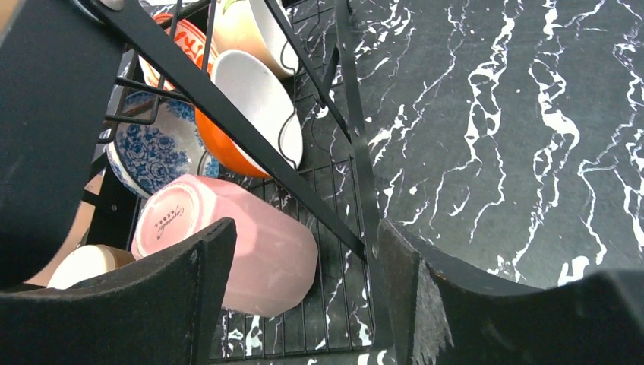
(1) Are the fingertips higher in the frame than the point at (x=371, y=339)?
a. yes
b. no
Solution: a.
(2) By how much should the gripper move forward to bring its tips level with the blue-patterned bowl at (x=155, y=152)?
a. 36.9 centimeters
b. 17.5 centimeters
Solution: b.
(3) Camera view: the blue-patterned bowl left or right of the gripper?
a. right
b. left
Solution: b.
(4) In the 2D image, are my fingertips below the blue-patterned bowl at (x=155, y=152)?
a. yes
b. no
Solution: a.
